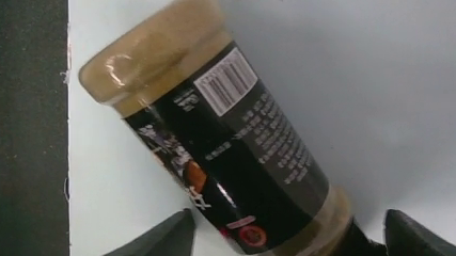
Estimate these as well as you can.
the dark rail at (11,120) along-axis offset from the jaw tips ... 17 mm
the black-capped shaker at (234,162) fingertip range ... 45 mm
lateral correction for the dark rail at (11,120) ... Left
